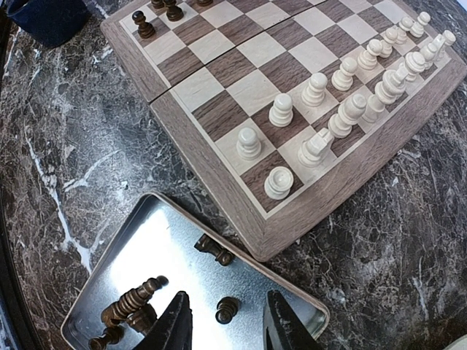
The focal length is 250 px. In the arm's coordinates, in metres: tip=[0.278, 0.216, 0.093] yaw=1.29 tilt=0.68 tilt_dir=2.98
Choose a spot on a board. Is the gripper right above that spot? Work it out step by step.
Board: pixel (213, 68)
Where the gripper would land: (238, 272)
Offset right in the image ≈ -0.016 m
Offset up in the image ≈ 0.153 m
Image right, in the arm's axes = (cos(yaw), sin(yaw)) = (cos(1.29), sin(1.29)) = (0.277, 0.961)
Image up, in the arm's axes = (-sin(yaw), cos(yaw)) = (-0.961, 0.277)
Move = offset right × image right + offset up × image up = -0.016 × (0.277, 0.961) + 0.153 × (-0.961, 0.277) = (-0.151, 0.027) m
New position = tip + move = (0.278, 0.216) + (-0.151, 0.027) = (0.127, 0.243) m
Distance to move = √((-0.151)² + 0.027²) = 0.153 m
Lined up (within 0.02 m)? 0.153 ≥ 0.02, so no
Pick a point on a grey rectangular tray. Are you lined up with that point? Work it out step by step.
Grey rectangular tray: pixel (153, 244)
Where the gripper would land: (238, 272)
Offset right in the image ≈ -0.066 m
Offset up in the image ≈ 0.019 m
Image right, in the arm's axes = (cos(yaw), sin(yaw)) = (cos(1.29), sin(1.29)) = (0.277, 0.961)
Image up, in the arm's axes = (-sin(yaw), cos(yaw)) = (-0.961, 0.277)
Move = offset right × image right + offset up × image up = -0.066 × (0.277, 0.961) + 0.019 × (-0.961, 0.277) = (-0.037, -0.058) m
New position = tip + move = (0.278, 0.216) + (-0.037, -0.058) = (0.241, 0.158) m
Distance to move = √((-0.037)² + (-0.058)²) = 0.069 m
Lined up (within 0.02 m)? 0.069 ≥ 0.02, so no
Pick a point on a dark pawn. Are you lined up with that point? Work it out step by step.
Dark pawn: pixel (147, 30)
Where the gripper would land: (238, 272)
Offset right in the image ≈ -0.077 m
Offset up in the image ≈ 0.203 m
Image right, in the arm's axes = (cos(yaw), sin(yaw)) = (cos(1.29), sin(1.29)) = (0.277, 0.961)
Image up, in the arm's axes = (-sin(yaw), cos(yaw)) = (-0.961, 0.277)
Move = offset right × image right + offset up × image up = -0.077 × (0.277, 0.961) + 0.203 × (-0.961, 0.277) = (-0.216, -0.018) m
New position = tip + move = (0.278, 0.216) + (-0.216, -0.018) = (0.062, 0.198) m
Distance to move = √((-0.216)² + (-0.018)²) = 0.217 m
Lined up (within 0.02 m)? 0.217 ≥ 0.02, so no
